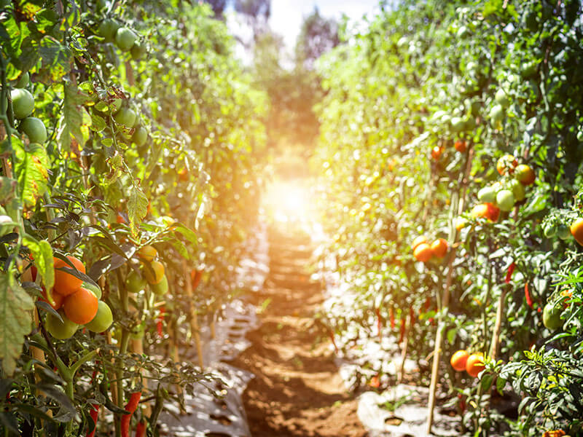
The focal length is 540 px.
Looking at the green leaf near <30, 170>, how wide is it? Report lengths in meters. 0.043 meters
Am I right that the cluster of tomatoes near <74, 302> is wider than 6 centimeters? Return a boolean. True
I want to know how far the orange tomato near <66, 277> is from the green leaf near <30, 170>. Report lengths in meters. 0.204 meters
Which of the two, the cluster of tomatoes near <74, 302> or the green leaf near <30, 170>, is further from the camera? The cluster of tomatoes
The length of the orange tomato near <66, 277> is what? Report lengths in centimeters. 6.2 centimeters
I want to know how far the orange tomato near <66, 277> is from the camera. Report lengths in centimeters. 82.6 centimeters
